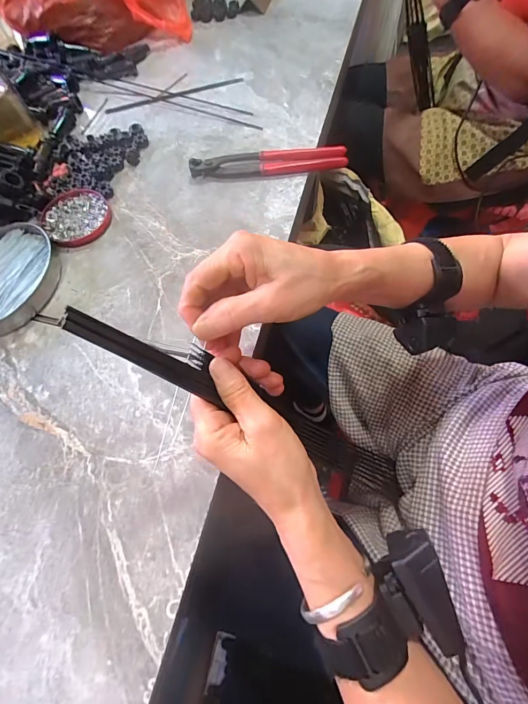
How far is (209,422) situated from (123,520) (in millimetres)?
130

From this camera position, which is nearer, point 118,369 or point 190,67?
point 118,369

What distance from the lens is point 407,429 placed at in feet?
1.589

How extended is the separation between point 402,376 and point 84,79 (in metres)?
0.654

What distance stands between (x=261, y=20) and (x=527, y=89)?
0.438 meters

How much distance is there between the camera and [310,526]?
0.807ft

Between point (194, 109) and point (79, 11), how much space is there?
0.852 feet

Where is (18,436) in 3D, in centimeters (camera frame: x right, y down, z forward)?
(-22.7, 7.6, 34.2)

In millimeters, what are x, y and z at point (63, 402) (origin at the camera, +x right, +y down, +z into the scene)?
(-193, 47, 353)

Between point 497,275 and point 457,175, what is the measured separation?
0.474m

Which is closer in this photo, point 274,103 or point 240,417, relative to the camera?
point 240,417

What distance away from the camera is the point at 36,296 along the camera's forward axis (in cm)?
39.1

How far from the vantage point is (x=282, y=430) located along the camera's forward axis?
25.0 centimetres

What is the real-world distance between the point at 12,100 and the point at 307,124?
38.9 cm

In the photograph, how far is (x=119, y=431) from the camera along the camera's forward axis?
0.339 m

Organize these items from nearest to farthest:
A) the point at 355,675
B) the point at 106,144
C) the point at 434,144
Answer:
1. the point at 355,675
2. the point at 106,144
3. the point at 434,144

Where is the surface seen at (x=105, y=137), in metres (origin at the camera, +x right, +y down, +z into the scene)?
(-0.219, -0.298, 0.477)

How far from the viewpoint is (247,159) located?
446 millimetres

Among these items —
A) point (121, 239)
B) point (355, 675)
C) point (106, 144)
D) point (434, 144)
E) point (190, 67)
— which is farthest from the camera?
point (434, 144)

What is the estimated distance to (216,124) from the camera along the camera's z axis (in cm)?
48.8

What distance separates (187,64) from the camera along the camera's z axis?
537 mm

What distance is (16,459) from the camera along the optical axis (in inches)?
13.13

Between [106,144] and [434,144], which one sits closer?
[106,144]
